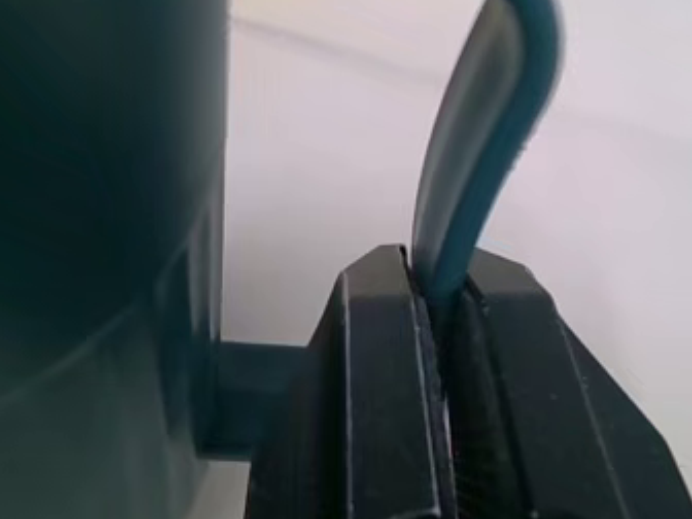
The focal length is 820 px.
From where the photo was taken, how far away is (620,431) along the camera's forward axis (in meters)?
0.064

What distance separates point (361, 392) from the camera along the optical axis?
6.5 cm

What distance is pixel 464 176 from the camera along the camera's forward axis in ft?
0.236

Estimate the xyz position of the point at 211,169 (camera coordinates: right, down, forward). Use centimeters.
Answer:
(-1.3, -0.9, 7.7)

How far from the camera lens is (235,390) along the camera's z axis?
99mm

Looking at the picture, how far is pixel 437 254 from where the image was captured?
7.6 cm

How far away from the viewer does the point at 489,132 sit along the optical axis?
0.068m

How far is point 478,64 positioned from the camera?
0.070 meters

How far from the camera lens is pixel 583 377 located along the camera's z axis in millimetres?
68

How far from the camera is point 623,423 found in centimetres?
6.5

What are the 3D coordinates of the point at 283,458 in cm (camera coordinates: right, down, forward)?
(-0.5, 1.6, 6.4)

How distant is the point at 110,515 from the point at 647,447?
0.055 m

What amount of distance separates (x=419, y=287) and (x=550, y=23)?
2.8 centimetres

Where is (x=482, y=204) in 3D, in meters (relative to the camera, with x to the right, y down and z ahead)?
(0.012, -0.005, 0.073)
